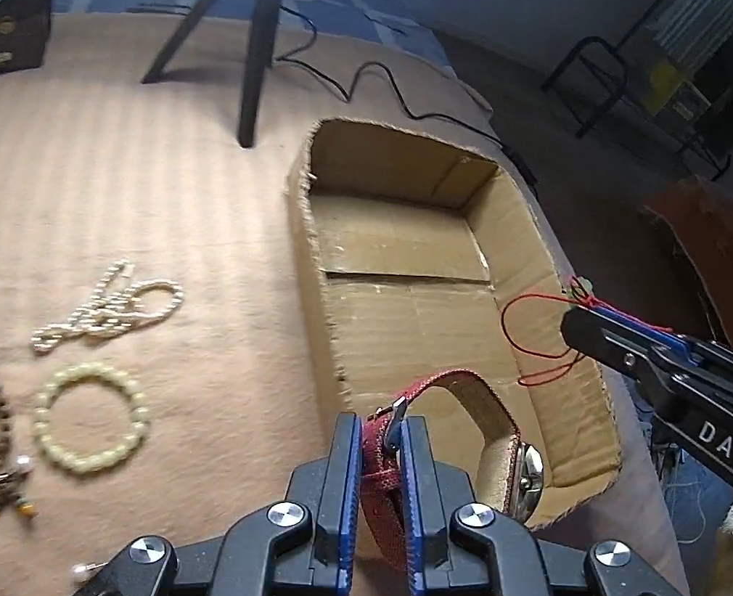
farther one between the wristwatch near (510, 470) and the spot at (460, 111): The spot at (460, 111)
